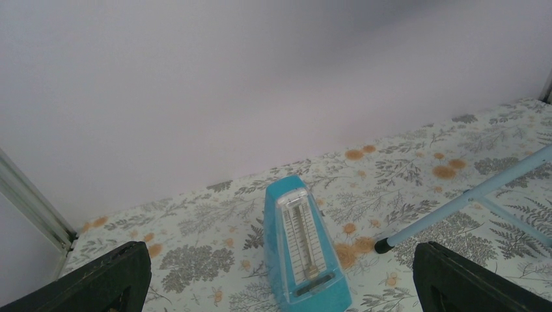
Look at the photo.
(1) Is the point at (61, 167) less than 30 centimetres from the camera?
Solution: Nope
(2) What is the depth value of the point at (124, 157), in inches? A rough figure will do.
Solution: That's 22 inches.
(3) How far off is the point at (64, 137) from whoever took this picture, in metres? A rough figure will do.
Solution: That's 0.50 metres.
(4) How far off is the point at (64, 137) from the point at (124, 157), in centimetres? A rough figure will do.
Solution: Estimated: 10 centimetres.
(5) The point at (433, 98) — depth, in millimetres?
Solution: 648 millimetres or so.
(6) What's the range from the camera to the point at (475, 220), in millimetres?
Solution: Roughly 450 millimetres.
